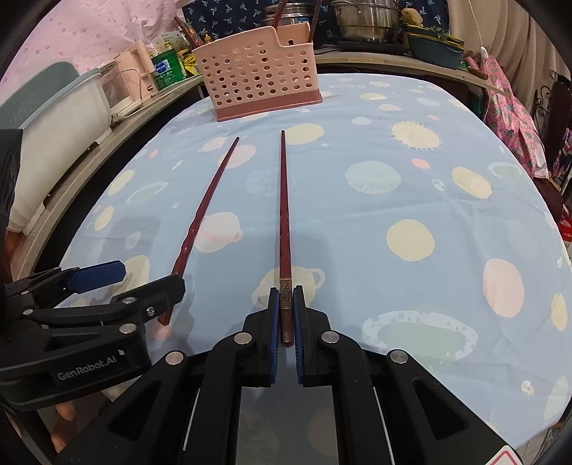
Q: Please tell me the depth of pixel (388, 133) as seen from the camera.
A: approx. 217 millimeters
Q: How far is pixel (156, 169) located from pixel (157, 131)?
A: approx. 264 millimeters
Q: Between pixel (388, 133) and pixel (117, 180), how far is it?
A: approx. 439 millimeters
